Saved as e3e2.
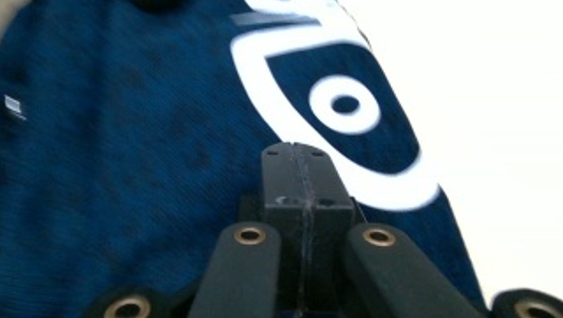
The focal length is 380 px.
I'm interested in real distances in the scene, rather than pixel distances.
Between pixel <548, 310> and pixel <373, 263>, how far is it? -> 1.0 in
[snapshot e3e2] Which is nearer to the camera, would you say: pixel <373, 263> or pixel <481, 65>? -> Pixel <373, 263>
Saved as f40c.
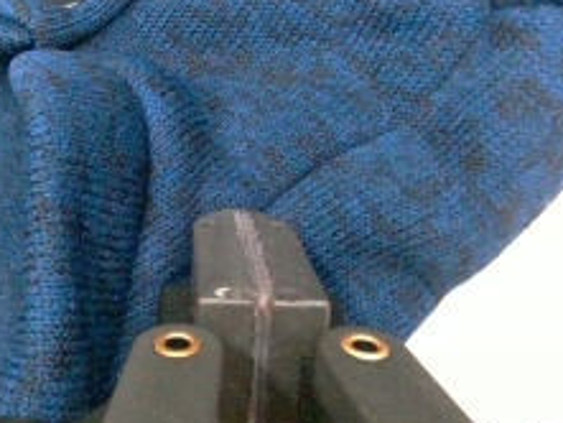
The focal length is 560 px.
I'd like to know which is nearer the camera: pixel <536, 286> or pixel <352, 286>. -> Pixel <352, 286>
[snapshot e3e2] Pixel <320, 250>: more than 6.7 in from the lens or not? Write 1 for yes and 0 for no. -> 0
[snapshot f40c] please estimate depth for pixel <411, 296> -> 3.9 in
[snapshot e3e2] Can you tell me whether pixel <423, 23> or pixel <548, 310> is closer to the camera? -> Pixel <548, 310>
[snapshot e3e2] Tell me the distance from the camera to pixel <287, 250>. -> 3.1 in
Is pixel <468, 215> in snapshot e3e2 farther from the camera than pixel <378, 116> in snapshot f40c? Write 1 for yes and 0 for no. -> 1
